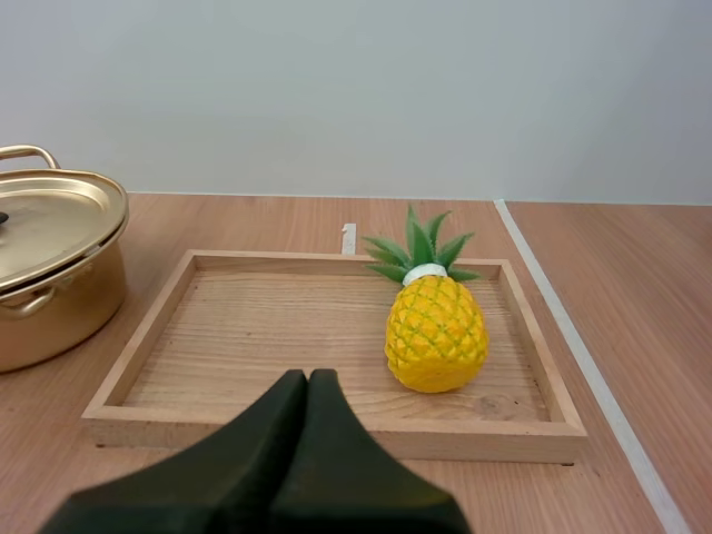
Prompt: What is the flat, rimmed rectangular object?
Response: A wooden tray

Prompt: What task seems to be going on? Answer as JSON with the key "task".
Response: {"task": "picking up or placing the toy pineapple on the wooden tray"}

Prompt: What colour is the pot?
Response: Gold

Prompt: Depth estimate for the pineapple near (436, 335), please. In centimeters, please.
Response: Roughly 22.3 centimetres.

